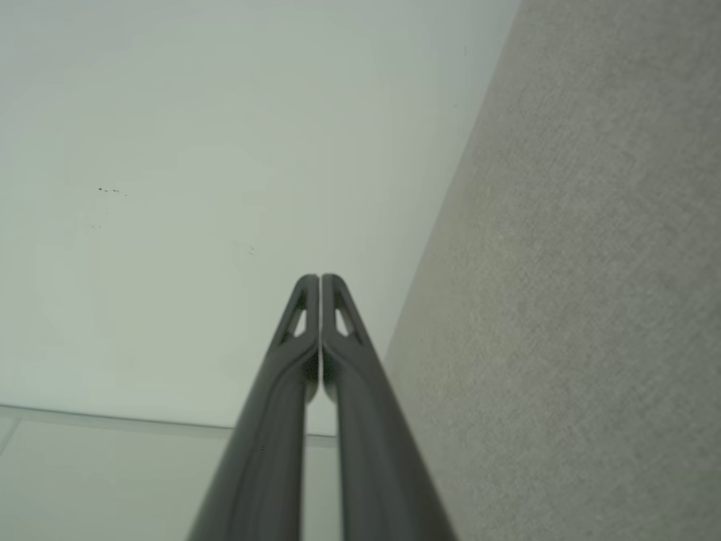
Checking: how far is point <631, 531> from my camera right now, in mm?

170 mm.

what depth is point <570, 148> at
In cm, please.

22.9 cm.

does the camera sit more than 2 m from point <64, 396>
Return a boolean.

False

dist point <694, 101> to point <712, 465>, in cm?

13.8 cm.

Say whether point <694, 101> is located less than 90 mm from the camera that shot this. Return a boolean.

False

